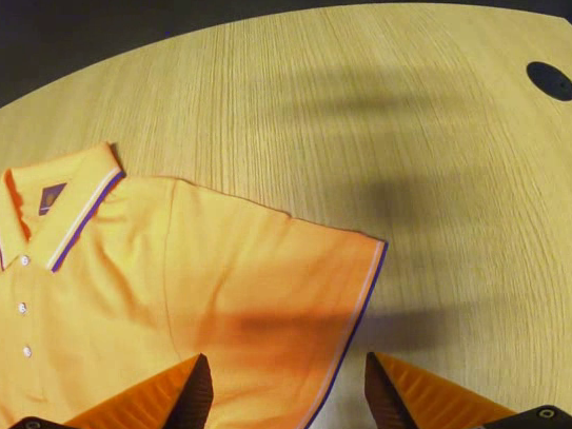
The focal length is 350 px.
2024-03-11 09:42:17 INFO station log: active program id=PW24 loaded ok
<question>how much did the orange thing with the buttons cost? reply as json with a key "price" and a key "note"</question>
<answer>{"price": null, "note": "can't tell the price from the photo"}</answer>
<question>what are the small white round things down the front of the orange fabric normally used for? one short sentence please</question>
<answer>they're buttons, used to fasten the front opening closed.</answer>
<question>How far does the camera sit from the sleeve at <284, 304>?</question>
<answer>18.6 centimeters</answer>
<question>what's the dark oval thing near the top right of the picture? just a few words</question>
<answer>a dark round hole or cap in the table</answer>
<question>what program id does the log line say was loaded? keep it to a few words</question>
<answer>PW24</answer>
